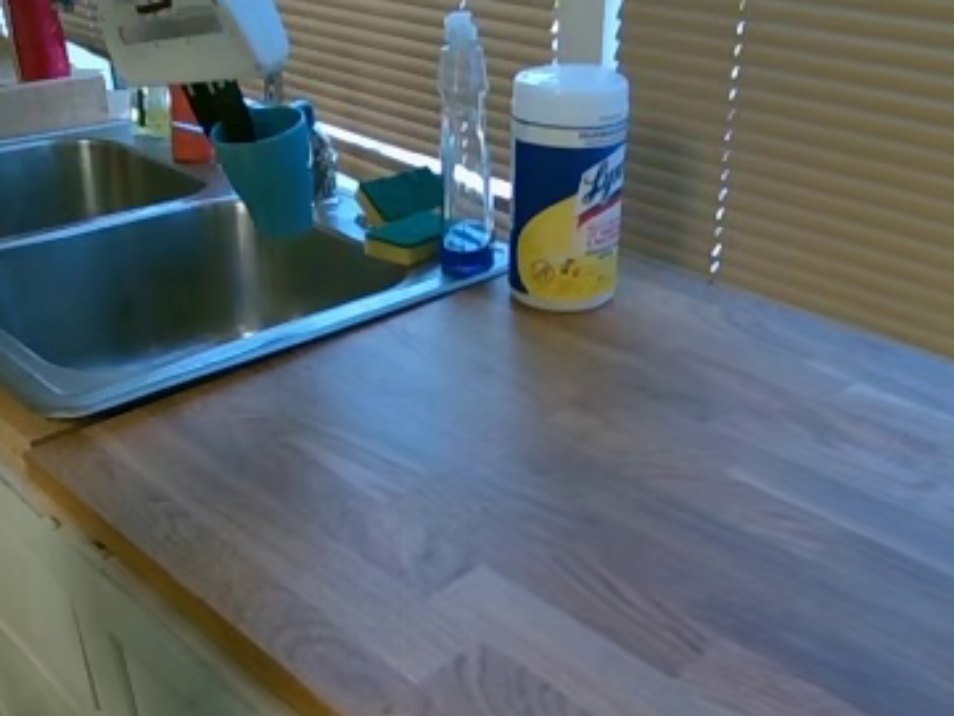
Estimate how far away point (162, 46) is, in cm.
88.2
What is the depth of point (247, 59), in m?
0.830
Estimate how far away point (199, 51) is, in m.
0.858
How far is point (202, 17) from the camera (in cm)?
83.5
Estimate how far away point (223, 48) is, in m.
0.840
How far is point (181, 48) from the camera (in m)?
0.870
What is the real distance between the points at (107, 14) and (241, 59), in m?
0.160
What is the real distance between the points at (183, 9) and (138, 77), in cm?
11.9
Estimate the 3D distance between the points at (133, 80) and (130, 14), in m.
0.069
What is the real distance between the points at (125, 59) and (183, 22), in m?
0.102
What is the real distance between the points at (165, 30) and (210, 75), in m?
0.054
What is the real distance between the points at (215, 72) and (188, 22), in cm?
4.3
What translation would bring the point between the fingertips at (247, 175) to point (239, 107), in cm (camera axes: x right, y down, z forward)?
0.3, -4.9, -4.4
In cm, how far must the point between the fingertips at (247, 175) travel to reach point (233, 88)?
8.3
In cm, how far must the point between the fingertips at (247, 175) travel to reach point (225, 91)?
8.4
